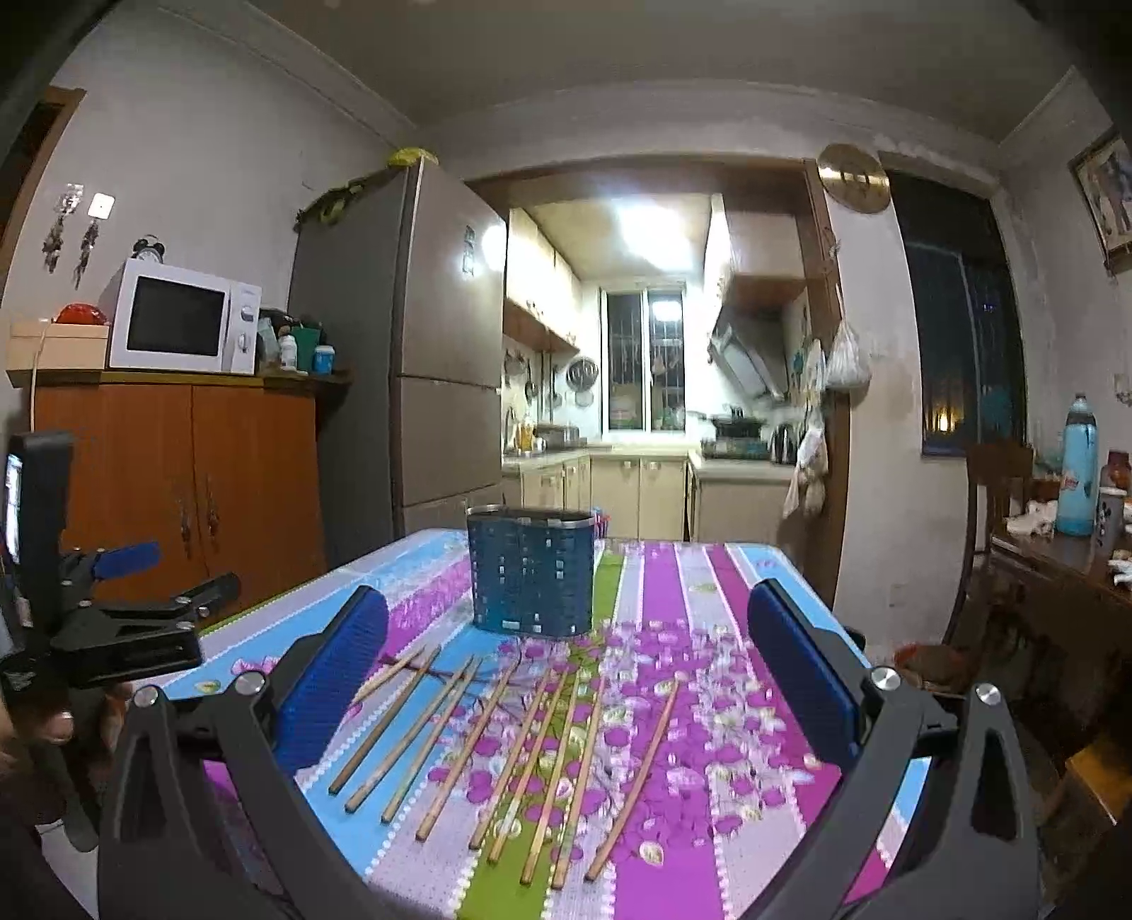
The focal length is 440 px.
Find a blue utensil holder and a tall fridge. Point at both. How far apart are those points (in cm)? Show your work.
Blue utensil holder: pixel (532, 557), depth ≈ 46.4 cm
Tall fridge: pixel (398, 282), depth ≈ 105.0 cm
Offset in the image plane ≈ 73.9 cm
Depth offset = 105.0 - 46.4 = 58.6 cm
Distance = √(offset in the image plane² + depth offset²) = √(73.9² + 58.6²) = 94.3 cm
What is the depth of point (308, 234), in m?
1.204
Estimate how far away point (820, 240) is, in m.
1.340
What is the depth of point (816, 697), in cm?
7.2
